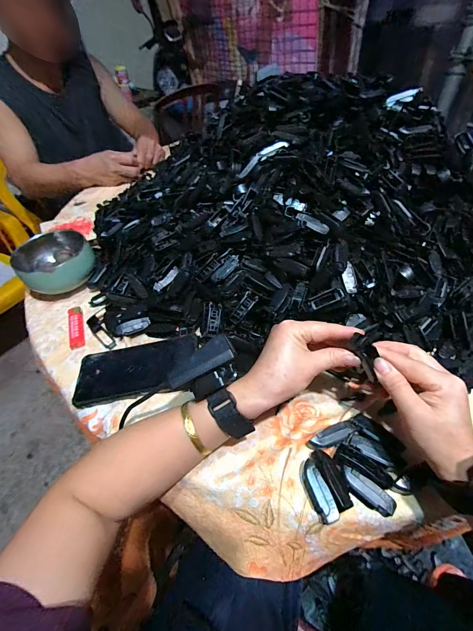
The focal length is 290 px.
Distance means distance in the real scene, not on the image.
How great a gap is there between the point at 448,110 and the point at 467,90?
0.417 ft

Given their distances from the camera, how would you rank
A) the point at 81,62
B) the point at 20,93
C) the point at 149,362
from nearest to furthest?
the point at 149,362, the point at 20,93, the point at 81,62

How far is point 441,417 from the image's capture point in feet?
0.783

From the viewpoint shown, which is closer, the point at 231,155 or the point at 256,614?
the point at 256,614

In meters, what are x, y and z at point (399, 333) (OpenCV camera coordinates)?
(0.209, 0.022, 0.375)

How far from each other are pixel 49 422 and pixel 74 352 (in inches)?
39.08

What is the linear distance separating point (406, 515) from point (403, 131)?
51.2 centimetres

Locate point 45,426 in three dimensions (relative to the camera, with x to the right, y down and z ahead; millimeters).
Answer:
(-773, 447, 1183)

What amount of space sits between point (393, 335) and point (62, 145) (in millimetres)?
1138

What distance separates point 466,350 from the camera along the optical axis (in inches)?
14.70

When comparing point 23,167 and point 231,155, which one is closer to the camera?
point 231,155

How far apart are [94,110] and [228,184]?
36.43 inches

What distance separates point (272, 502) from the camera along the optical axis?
0.957 ft

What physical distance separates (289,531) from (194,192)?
1.550ft

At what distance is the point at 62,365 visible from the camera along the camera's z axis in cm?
41.6

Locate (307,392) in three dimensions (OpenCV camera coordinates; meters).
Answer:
(0.088, 0.096, 0.368)

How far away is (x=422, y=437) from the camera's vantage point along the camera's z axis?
24.4 cm

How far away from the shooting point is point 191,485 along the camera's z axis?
31.2cm

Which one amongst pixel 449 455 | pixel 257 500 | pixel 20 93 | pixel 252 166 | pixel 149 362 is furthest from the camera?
pixel 20 93

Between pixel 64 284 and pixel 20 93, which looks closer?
pixel 64 284

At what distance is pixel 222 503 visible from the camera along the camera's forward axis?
30.3cm

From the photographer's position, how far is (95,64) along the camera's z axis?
0.942m

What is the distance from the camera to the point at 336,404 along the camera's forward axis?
1.155 feet
